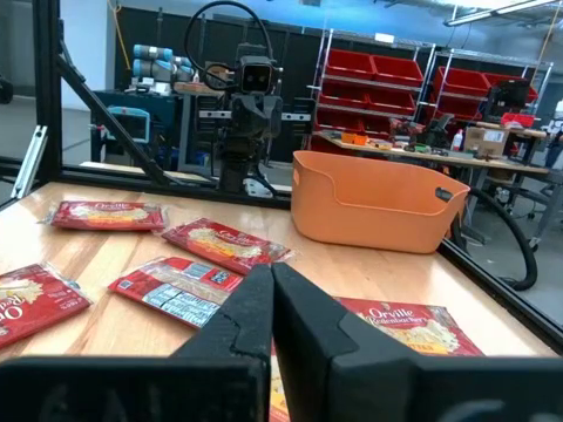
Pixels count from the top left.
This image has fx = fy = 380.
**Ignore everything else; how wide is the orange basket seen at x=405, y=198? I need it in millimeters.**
253 mm

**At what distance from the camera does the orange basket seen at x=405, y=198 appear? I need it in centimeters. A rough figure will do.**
73 cm

